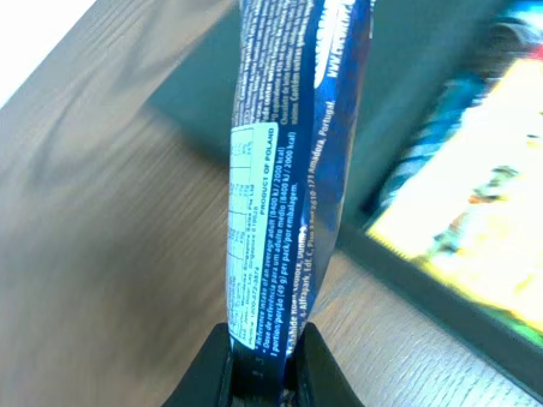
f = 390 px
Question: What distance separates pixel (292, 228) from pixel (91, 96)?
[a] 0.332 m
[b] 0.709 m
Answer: a

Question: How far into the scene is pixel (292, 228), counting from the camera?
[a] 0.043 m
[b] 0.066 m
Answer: b

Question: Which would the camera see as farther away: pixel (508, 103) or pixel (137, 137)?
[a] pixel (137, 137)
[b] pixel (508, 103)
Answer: a

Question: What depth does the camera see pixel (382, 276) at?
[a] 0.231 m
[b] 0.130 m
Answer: a

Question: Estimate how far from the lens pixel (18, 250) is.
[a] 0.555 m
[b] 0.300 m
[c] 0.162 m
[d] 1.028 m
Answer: b

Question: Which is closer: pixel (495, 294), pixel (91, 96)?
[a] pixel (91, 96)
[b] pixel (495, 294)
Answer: b

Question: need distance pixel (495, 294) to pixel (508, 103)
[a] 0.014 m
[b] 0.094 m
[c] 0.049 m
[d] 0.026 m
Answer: b

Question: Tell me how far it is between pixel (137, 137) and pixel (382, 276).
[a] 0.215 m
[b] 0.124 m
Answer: a

